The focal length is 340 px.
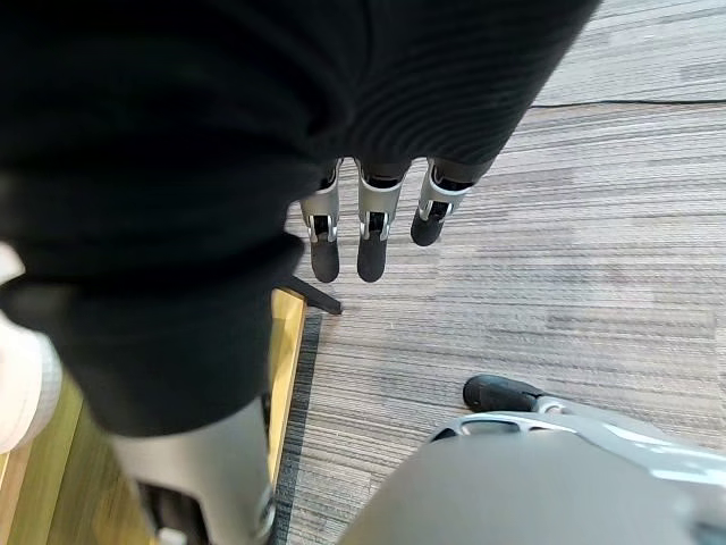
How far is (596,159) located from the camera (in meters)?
0.535

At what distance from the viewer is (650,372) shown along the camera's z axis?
1.448 feet

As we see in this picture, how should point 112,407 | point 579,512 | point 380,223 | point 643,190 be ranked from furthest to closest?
point 643,190
point 380,223
point 579,512
point 112,407

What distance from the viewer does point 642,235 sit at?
483 mm

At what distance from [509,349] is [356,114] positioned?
0.531 meters

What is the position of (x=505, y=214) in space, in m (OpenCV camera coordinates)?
(0.254, -0.121, 0.572)

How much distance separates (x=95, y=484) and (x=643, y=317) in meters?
0.661

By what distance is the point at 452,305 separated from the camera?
0.569 m

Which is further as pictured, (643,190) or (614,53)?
(614,53)

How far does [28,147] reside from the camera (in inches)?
1.42

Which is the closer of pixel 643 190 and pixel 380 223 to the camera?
pixel 380 223

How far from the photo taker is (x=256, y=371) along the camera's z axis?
60 millimetres

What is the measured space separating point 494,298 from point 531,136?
291 mm

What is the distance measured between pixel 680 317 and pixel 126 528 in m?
0.702

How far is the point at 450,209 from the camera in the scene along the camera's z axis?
137mm

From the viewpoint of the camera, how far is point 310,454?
0.603m

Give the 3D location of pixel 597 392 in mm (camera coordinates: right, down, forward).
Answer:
(329, 143, 460)

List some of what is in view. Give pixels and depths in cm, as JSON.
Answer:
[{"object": "grey plank floor", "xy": [590, 261], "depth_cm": 50.3}]
